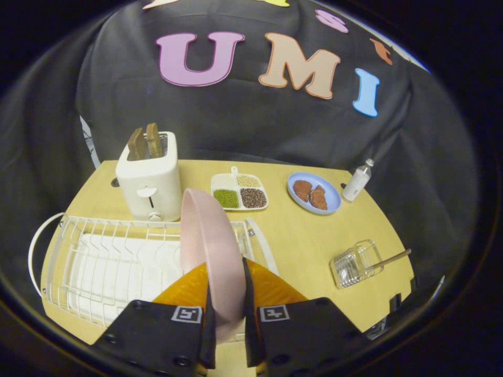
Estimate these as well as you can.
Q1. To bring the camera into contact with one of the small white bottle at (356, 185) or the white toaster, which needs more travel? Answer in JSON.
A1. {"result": "the small white bottle"}

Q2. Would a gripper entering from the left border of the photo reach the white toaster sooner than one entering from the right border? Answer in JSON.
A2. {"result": "yes"}

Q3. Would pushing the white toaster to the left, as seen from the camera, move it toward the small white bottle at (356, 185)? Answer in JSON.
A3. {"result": "no"}

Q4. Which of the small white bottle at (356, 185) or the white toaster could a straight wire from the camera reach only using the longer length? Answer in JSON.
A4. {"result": "the small white bottle"}

